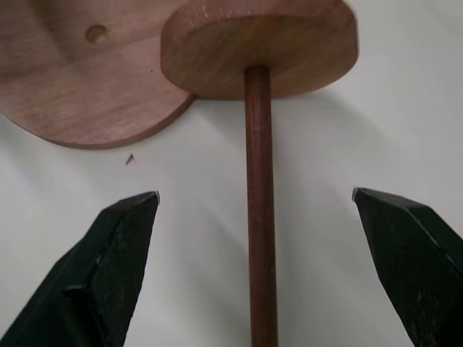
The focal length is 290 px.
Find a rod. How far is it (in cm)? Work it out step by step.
Location: (260, 217)
Opposite edges: (247, 206), (273, 206)
Span in pixels = 273 - 247 = 26 px
Real span ≈ 1.1 cm
Depth = focal length · real span / span in pixels = 290 · 1.1 / 26 = 12.3 cm
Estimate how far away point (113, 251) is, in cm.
6.4
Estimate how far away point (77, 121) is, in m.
0.16
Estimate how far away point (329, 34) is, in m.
0.10
